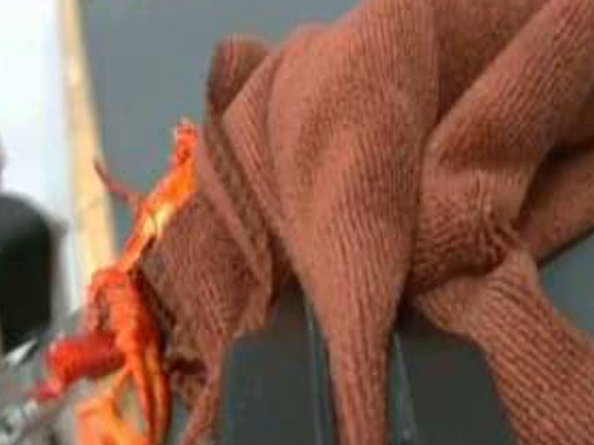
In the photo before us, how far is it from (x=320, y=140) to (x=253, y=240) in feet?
0.064

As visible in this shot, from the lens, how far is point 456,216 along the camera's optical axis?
12.6 centimetres

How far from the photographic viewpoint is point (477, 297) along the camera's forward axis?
0.123m

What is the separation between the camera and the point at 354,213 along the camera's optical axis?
0.118m

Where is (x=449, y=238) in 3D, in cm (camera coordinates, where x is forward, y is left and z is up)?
(12.5, -2.7, -0.2)

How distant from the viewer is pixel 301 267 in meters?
0.122

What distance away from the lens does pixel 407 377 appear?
0.328ft

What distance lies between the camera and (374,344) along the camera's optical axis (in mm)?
107

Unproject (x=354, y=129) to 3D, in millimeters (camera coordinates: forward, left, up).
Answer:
(128, -10, 13)

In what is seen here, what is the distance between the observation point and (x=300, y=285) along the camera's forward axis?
0.122m

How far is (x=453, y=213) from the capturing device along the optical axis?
0.126 m

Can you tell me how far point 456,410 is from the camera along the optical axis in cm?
9.5

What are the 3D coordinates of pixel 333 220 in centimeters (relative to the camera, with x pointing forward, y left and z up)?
(11.9, -0.6, 0.0)
